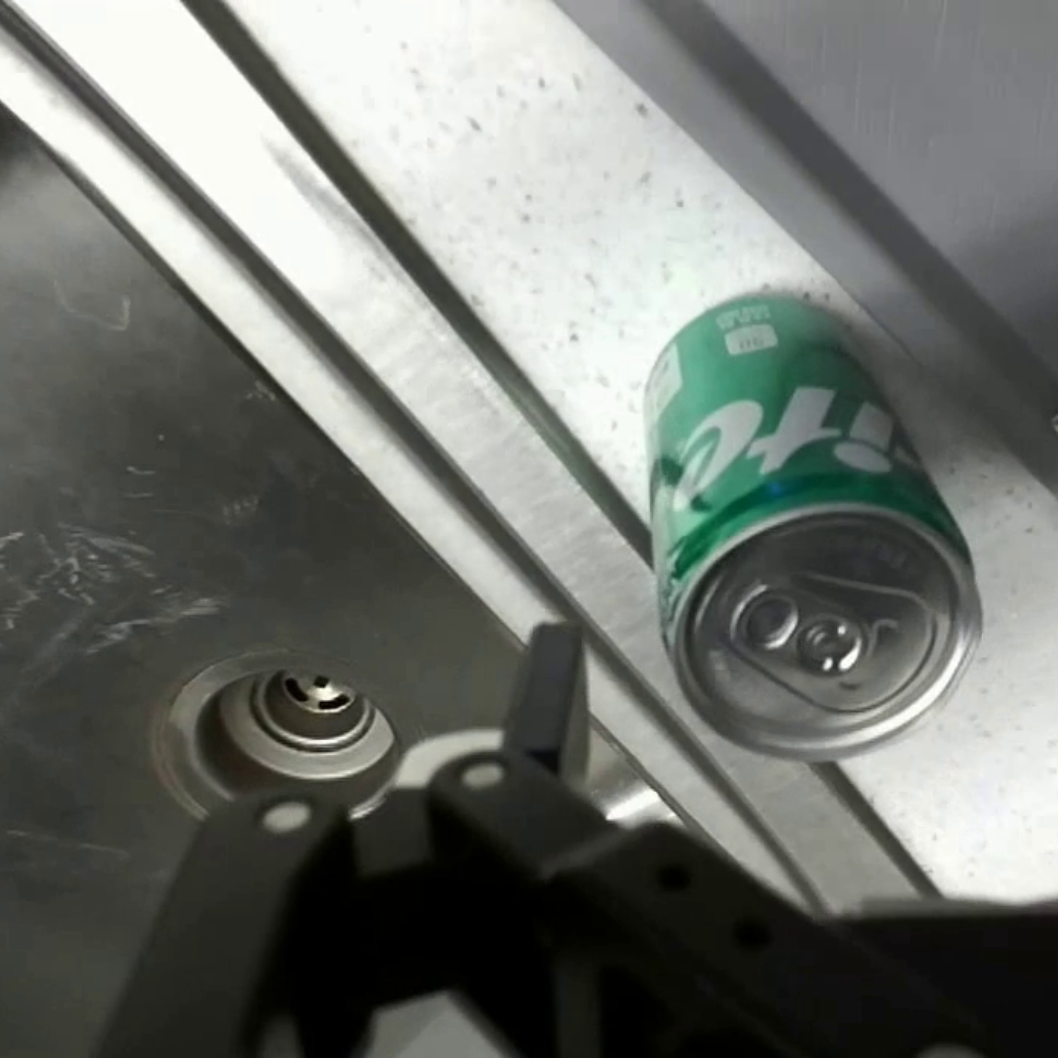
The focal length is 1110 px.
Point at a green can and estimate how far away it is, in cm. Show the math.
Location: (812, 560)
Edge pixels: (659, 602), (917, 458)
Size in pixels = √((917 - 659)² + (602 - 458)²) = 295 px
Actual size ≈ 5.3 cm
Distance = focal length × actual size / size in pixels = 1110 × 5.3 / 295 = 19.9 cm
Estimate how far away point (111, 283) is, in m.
0.378
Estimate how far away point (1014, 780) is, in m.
0.345
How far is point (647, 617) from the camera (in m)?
0.307
